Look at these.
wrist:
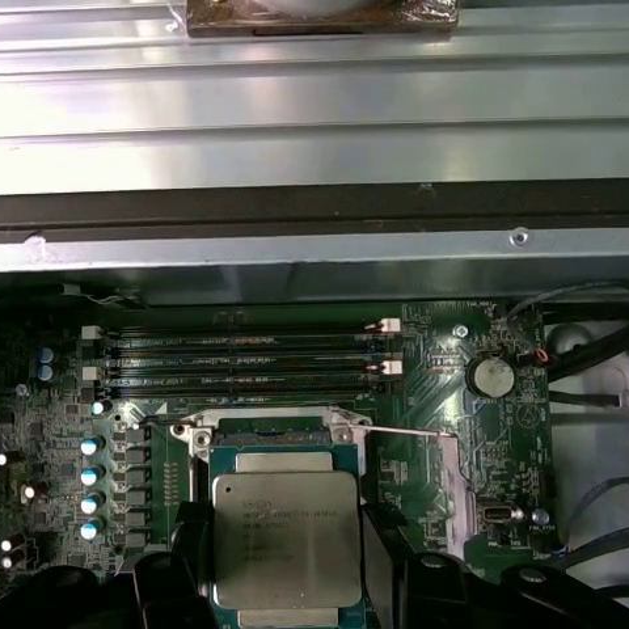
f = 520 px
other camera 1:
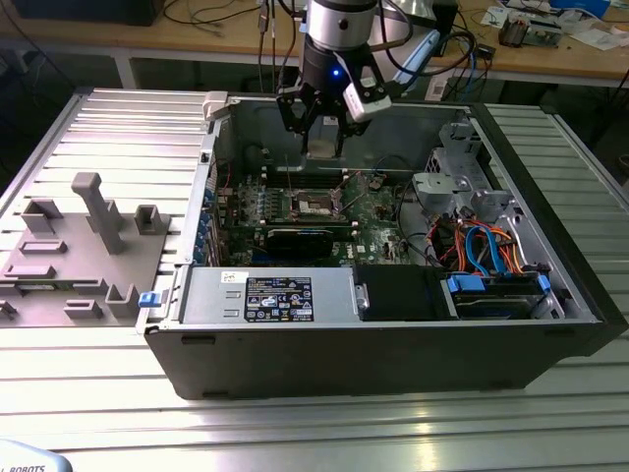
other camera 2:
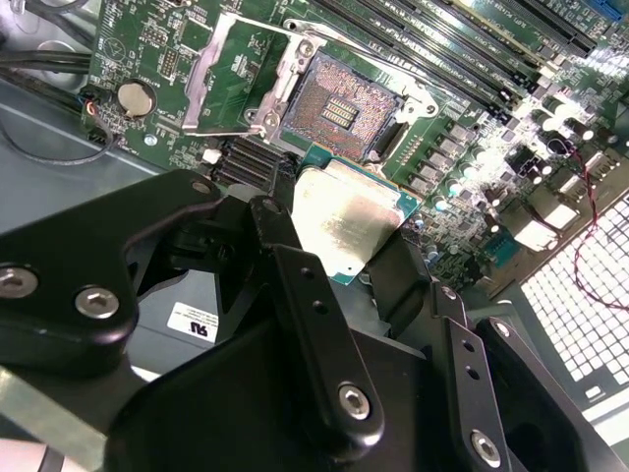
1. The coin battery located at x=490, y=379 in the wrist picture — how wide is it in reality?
roughly 2.3 cm
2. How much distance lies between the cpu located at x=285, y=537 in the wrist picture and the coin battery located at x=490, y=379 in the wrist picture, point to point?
roughly 15.8 cm
